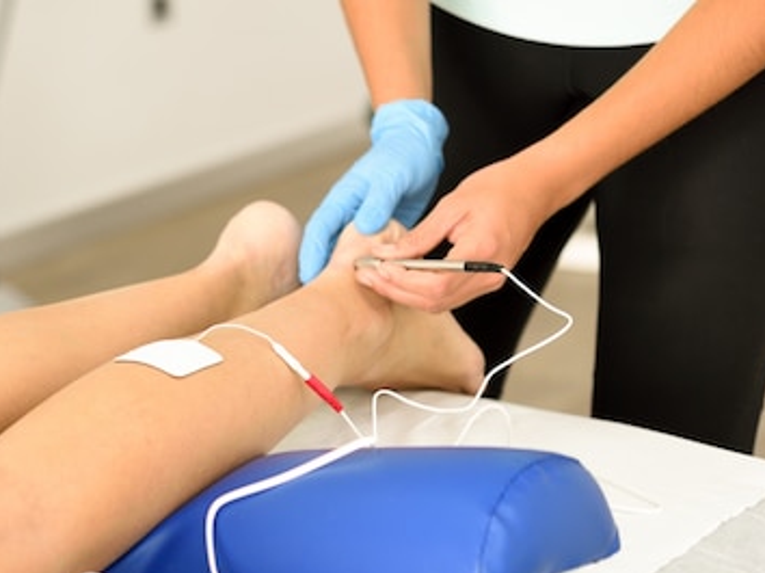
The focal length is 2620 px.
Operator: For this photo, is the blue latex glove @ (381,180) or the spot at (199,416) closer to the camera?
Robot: the spot at (199,416)
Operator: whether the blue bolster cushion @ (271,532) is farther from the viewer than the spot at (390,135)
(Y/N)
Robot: N
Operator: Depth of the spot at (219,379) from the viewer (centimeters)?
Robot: 163.9 cm
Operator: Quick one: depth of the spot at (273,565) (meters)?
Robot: 1.508 m
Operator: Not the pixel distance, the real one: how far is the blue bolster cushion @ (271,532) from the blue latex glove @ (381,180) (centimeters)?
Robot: 43.2 cm
